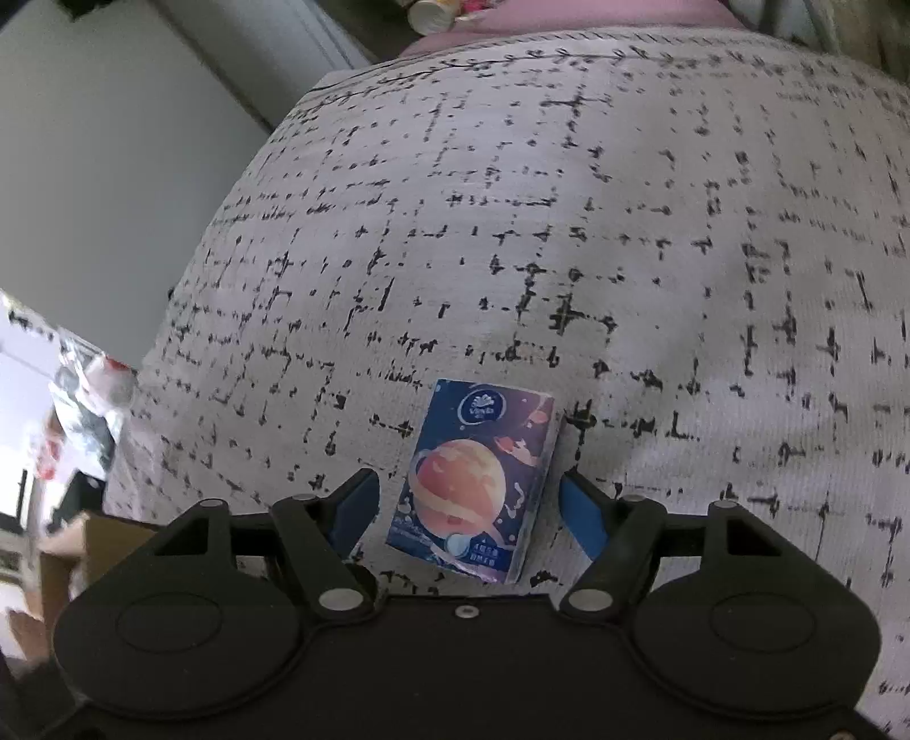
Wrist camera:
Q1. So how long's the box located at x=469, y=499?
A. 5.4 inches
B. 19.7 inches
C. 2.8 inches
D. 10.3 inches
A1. C.

